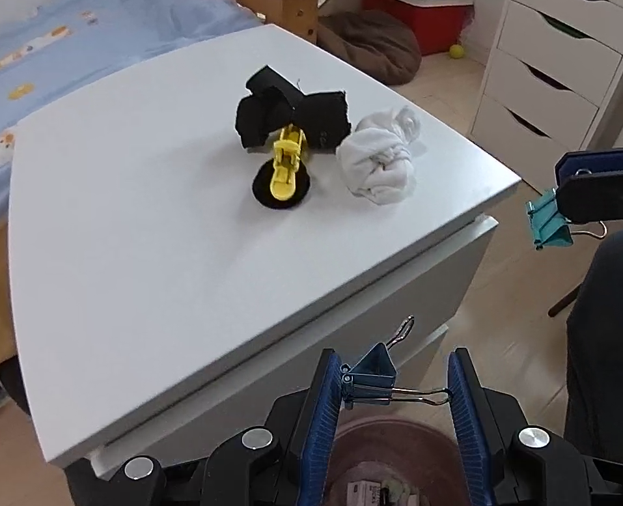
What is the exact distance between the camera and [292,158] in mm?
227

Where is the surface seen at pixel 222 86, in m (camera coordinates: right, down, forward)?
(-0.088, -0.154, 0.348)

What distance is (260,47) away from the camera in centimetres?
41.0

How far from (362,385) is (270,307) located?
3.74 inches

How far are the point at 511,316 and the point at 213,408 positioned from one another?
689mm

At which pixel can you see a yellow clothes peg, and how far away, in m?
(286, 165), 0.230 m

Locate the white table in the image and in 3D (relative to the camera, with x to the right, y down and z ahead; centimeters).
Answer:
(144, 240), at (-10.3, -0.8, 22.9)

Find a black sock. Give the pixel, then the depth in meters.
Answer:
(286,116), 0.262 meters

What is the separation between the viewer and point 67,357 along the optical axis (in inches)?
7.10

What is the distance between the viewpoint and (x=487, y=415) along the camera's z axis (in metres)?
0.078

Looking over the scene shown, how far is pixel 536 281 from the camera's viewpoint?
78.2cm

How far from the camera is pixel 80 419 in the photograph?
0.160 metres

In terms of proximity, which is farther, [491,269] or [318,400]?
[491,269]

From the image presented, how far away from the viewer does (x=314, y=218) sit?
23.6 cm

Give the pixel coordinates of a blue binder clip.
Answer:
(375, 378)

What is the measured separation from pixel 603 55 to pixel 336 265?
853 millimetres

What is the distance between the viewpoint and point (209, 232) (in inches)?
9.14

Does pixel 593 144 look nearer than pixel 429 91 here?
Yes

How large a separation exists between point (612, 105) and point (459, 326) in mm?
630

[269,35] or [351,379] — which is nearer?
[351,379]

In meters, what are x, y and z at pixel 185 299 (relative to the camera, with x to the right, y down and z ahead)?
(-0.067, 0.023, 0.203)
